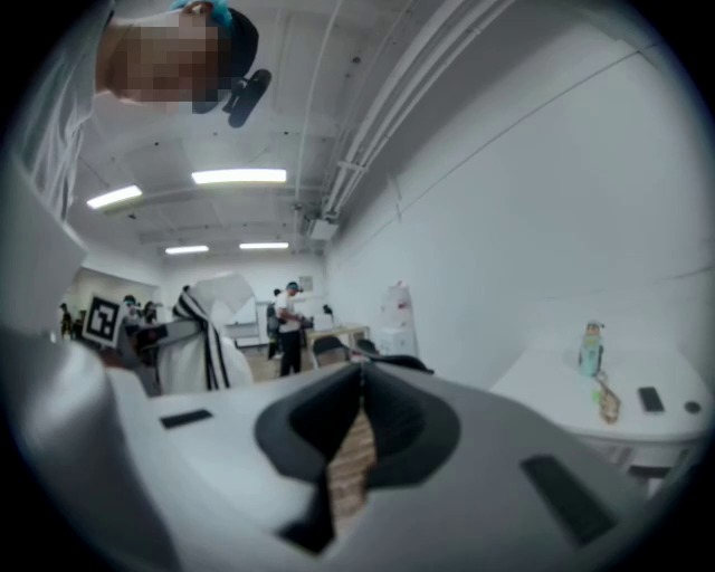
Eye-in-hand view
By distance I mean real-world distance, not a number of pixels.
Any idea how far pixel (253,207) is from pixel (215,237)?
1.61 metres
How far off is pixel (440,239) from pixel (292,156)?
2.67 metres
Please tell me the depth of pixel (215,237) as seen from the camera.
3.55 metres
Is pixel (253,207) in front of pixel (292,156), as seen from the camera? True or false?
false
